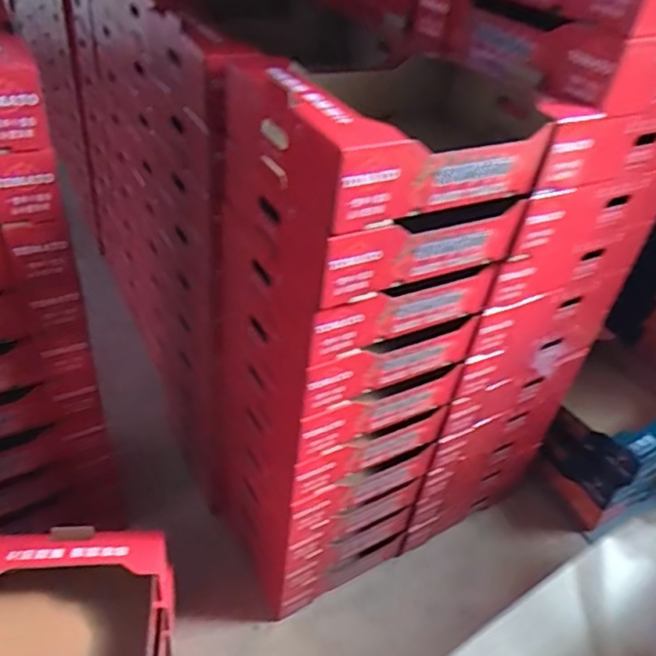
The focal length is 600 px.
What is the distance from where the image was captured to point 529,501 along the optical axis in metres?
1.508

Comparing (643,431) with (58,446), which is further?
(643,431)

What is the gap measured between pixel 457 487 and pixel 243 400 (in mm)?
548

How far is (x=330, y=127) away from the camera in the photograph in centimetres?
65.9

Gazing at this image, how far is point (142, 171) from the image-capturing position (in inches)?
52.39

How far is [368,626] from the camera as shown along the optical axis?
3.982ft

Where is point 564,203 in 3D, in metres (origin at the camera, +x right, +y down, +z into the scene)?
(0.334, -0.176, 0.855)

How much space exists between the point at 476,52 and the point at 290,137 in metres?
0.443

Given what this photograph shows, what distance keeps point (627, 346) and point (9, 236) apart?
157.1 cm

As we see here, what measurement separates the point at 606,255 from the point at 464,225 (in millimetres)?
404

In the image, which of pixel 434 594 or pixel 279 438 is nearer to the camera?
pixel 279 438

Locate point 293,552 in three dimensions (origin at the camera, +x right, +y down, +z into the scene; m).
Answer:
(-0.062, 0.410, 1.104)

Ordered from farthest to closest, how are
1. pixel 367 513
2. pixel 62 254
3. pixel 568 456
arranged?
pixel 568 456 → pixel 367 513 → pixel 62 254

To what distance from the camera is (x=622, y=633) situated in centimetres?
56.0

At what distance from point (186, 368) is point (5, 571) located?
0.567 meters

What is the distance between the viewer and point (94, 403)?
106.6cm

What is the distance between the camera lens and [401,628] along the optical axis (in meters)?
1.200

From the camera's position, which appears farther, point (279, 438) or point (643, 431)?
point (643, 431)

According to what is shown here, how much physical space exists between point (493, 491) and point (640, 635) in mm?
932

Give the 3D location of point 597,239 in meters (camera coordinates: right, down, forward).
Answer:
(0.448, -0.146, 1.003)

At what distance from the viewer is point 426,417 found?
106.5 centimetres

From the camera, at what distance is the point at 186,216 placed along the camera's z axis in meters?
1.092

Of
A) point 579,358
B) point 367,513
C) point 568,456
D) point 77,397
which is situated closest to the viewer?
point 77,397
